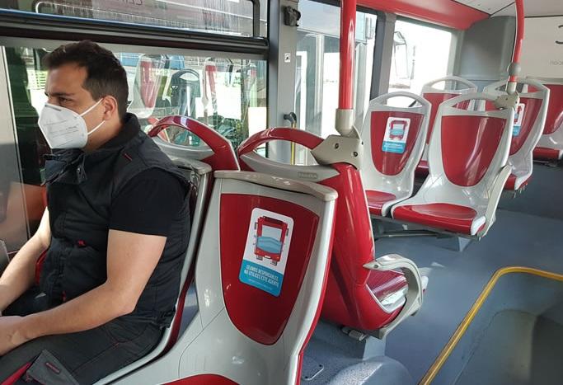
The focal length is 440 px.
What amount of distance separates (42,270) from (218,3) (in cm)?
215

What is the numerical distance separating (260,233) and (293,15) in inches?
96.7

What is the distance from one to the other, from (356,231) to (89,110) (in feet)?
3.11

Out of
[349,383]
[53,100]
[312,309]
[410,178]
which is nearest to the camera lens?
[312,309]

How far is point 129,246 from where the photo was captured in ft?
3.91

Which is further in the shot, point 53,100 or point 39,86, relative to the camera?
point 39,86

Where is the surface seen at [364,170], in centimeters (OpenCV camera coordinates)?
(70, -19, 366)

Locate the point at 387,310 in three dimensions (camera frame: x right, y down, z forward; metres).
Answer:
(0.42, 0.47, 1.72)

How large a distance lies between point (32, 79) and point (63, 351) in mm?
1424

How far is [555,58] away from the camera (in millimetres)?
5883

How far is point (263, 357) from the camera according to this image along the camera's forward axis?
1304 millimetres

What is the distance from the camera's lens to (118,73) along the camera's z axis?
1354mm

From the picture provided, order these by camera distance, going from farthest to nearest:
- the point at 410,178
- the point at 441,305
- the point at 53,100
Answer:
the point at 410,178 > the point at 441,305 > the point at 53,100

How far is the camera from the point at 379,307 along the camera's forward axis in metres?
1.69

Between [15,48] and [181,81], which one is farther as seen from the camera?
[181,81]

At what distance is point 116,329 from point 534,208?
173 inches

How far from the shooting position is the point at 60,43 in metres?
2.07

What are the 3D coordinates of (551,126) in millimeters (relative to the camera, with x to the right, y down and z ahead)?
(2908, -711, 4715)

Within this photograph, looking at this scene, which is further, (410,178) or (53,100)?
(410,178)

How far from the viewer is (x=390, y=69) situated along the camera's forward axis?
4.71m

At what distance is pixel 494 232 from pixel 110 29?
3.54 meters

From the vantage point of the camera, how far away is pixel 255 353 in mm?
1328

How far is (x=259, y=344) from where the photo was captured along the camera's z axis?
1324mm
